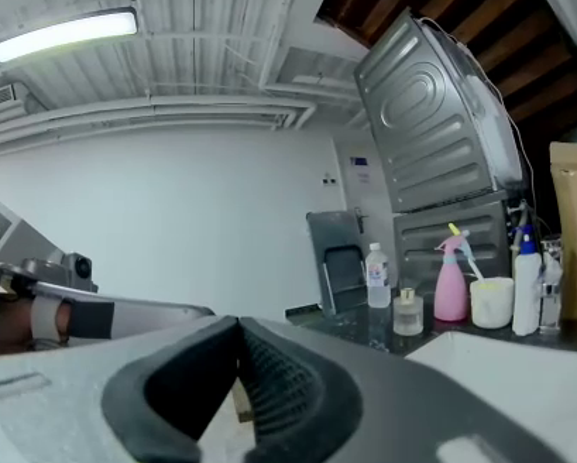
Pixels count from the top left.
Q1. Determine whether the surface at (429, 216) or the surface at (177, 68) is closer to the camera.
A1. The surface at (429, 216) sits closer.

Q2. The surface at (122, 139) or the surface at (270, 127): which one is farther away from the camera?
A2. It's the surface at (270, 127).

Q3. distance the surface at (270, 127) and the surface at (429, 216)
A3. Around 2.17 m.

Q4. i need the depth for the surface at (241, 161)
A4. Somewhere near 2.26 m.

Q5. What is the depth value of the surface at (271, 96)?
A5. Looks like 2.01 m.

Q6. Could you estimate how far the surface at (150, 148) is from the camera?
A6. It's 1.88 m away.

